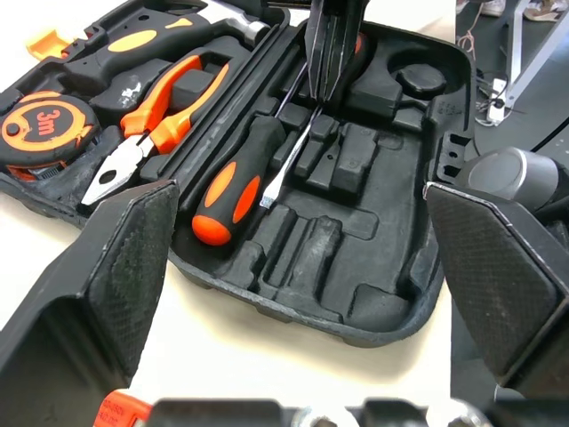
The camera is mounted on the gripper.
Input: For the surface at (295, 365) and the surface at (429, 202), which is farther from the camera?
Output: The surface at (295, 365).
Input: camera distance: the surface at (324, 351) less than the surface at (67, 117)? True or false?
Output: True.
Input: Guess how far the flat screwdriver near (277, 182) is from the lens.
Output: About 21.3cm.
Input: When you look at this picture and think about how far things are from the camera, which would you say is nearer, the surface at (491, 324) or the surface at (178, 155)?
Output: The surface at (491, 324).
